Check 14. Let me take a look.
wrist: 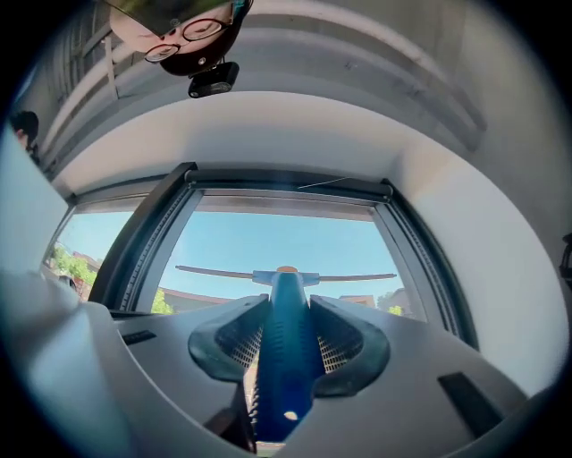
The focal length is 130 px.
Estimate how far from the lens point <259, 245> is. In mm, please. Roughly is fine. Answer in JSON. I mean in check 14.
{"answer_mm": 521}
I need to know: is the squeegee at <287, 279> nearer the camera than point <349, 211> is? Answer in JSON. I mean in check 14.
{"answer": true}
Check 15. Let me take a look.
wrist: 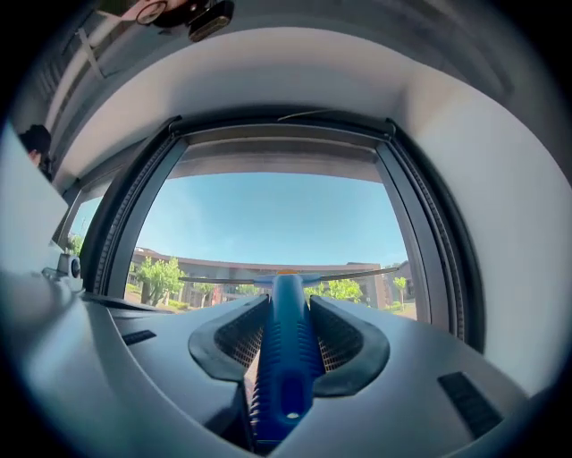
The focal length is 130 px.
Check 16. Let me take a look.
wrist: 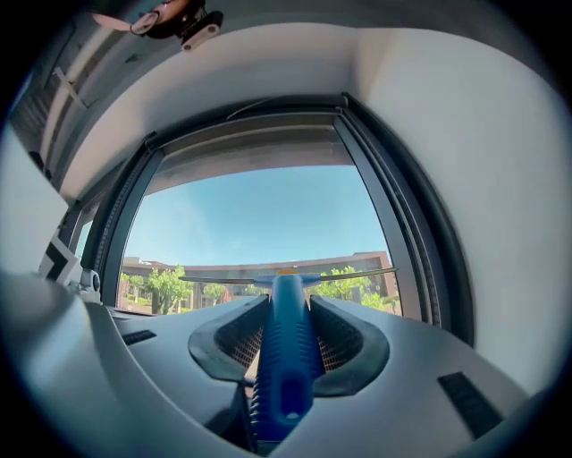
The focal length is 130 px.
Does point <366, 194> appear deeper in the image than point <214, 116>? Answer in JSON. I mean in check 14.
{"answer": true}
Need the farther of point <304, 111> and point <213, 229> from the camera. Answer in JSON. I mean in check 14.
{"answer": "point <213, 229>"}
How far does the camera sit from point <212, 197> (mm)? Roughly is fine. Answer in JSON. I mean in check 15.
{"answer_mm": 474}
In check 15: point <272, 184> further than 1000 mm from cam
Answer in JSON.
{"answer": false}
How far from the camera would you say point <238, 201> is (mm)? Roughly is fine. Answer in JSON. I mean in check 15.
{"answer_mm": 468}
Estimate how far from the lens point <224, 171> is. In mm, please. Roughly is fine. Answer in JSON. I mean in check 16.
{"answer_mm": 516}
